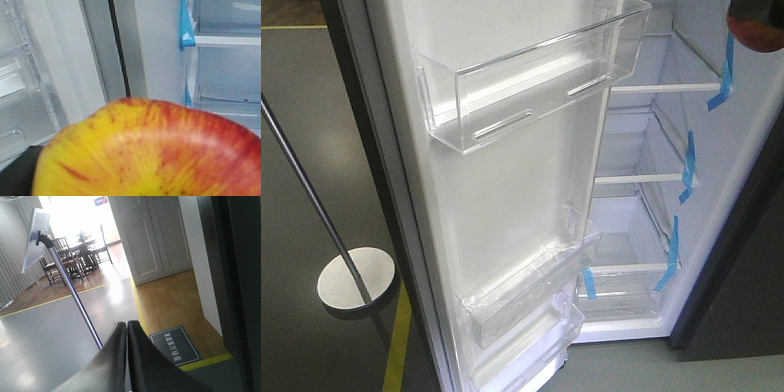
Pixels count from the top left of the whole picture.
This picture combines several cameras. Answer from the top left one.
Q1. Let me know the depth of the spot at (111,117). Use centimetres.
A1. 9.3 centimetres.

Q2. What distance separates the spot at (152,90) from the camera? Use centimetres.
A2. 51.5 centimetres.

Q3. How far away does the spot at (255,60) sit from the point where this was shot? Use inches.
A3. 41.1 inches.

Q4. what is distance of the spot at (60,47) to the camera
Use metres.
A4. 0.310 metres.

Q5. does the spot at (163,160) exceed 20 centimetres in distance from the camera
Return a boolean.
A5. False

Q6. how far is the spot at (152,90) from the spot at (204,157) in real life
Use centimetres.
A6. 43.0 centimetres.

